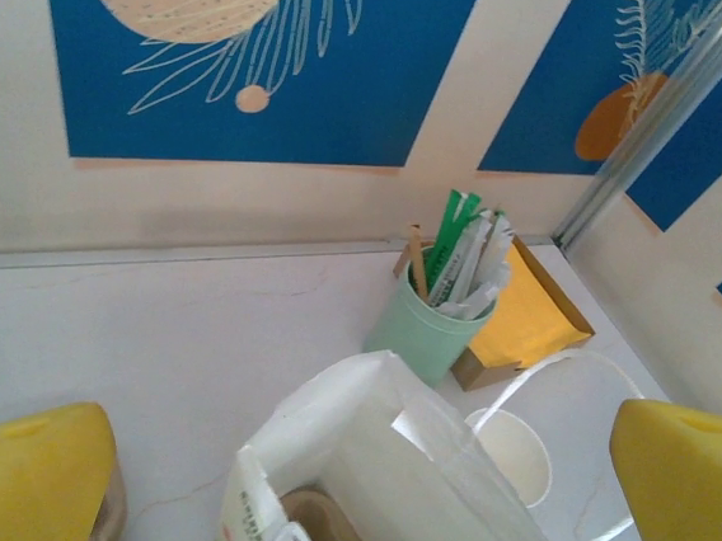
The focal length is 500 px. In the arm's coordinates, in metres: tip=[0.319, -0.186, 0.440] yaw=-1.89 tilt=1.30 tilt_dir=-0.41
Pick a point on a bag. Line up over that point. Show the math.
Bag: at (365, 433)
Going straight down, the gripper lands: below the image
Gap right in the image ~ 0.078 m
Gap up in the image ~ 0.129 m
Image right, in the arm's axes = (cos(yaw), sin(yaw)) = (cos(-1.89), sin(-1.89)) = (-0.314, -0.949)
Image up, in the arm's axes = (-sin(yaw), cos(yaw)) = (0.949, -0.314)
Move = gap right * image right + gap up * image up = 0.078 * (-0.314, -0.949) + 0.129 * (0.949, -0.314) = (0.098, -0.115) m
Target = tip + move = (0.319, -0.186) + (0.098, -0.115) = (0.417, -0.301) m
Distance to move = sqrt(0.098**2 + (-0.115)**2) = 0.151 m
Lined up to begin with (within 0.02 m)? 0.151 >= 0.02, so no
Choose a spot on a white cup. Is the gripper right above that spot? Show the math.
White cup: at (509, 440)
Going straight down, the gripper lands: below the image
Gap right in the image ~ 0.242 m
Gap up in the image ~ 0.179 m
Image right, in the arm's axes = (cos(yaw), sin(yaw)) = (cos(-1.89), sin(-1.89)) = (-0.314, -0.949)
Image up, in the arm's axes = (-sin(yaw), cos(yaw)) = (0.949, -0.314)
Move = gap right * image right + gap up * image up = 0.242 * (-0.314, -0.949) + 0.179 * (0.949, -0.314) = (0.094, -0.286) m
Target = tip + move = (0.319, -0.186) + (0.094, -0.286) = (0.413, -0.472) m
Distance to move = sqrt(0.094**2 + (-0.286)**2) = 0.301 m
Lined up (within 0.02 m)? 0.301 >= 0.02, so no
